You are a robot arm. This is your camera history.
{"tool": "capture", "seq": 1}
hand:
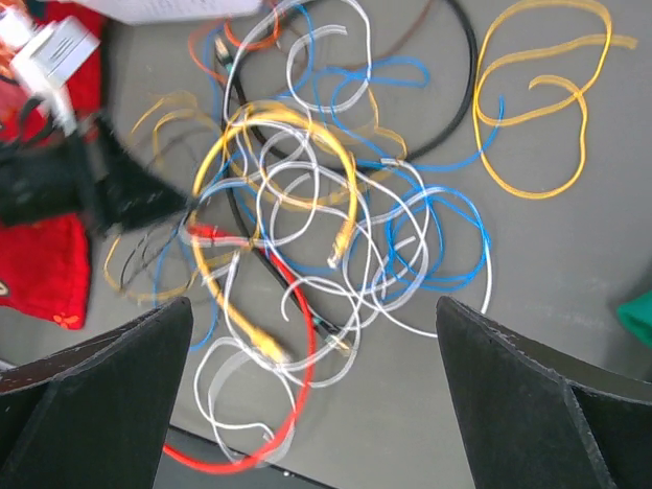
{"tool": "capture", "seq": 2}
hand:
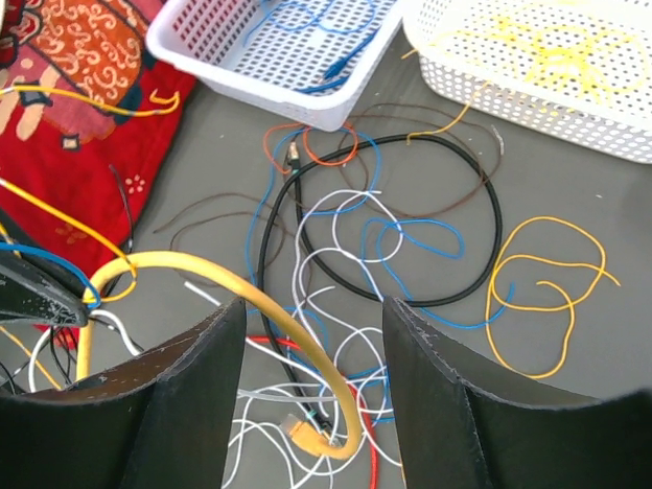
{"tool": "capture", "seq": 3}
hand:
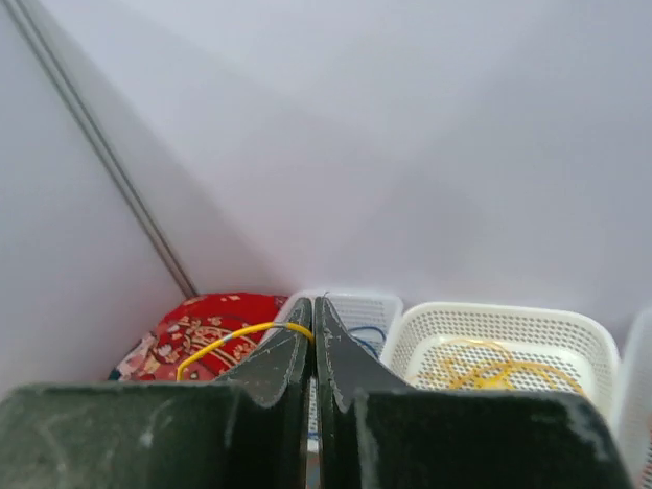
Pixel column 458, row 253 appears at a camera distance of 74cm.
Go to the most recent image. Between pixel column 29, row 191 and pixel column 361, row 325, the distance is 71cm.
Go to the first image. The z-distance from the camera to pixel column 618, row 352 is 29cm.
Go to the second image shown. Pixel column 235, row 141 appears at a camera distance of 53cm.
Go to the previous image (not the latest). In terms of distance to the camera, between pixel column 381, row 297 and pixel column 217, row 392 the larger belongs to pixel column 381, row 297.
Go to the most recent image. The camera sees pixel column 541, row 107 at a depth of 55cm.
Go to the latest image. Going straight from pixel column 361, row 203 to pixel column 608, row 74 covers 40cm.
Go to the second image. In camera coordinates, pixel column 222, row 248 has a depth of 48cm.
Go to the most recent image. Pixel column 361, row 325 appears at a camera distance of 91cm.
